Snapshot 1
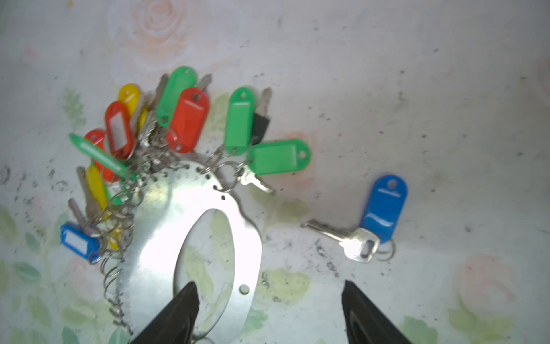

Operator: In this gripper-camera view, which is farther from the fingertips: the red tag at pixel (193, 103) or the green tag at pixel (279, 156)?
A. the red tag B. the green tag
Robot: A
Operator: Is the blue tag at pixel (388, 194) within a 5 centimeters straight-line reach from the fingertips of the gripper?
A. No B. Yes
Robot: A
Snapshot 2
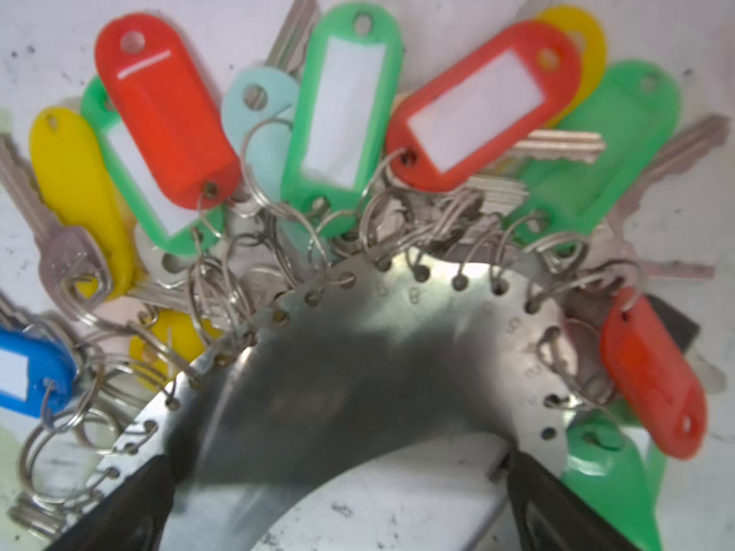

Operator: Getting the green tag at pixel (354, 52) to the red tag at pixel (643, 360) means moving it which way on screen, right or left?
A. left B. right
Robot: B
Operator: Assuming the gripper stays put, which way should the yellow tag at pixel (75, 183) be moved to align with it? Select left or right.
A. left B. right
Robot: B
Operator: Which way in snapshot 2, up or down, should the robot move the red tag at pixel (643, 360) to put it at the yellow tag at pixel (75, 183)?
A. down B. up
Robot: B
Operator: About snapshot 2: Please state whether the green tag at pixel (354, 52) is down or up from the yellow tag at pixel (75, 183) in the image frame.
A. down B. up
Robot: B
